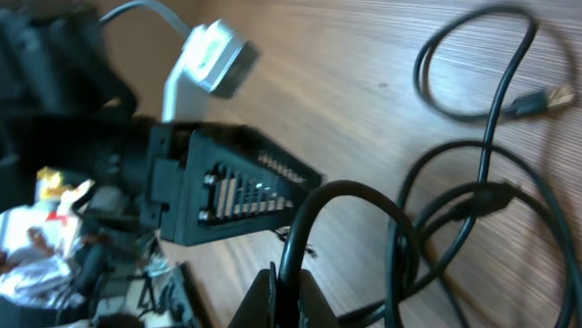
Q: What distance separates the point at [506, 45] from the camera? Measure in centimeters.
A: 25.5 cm
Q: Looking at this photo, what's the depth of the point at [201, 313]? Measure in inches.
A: 20.1 in
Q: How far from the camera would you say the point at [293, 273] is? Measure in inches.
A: 3.4 in
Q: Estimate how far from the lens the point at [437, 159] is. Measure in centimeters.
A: 28.1 cm
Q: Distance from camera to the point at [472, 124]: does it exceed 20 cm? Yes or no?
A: Yes
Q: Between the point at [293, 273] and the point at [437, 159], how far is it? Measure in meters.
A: 0.233 m
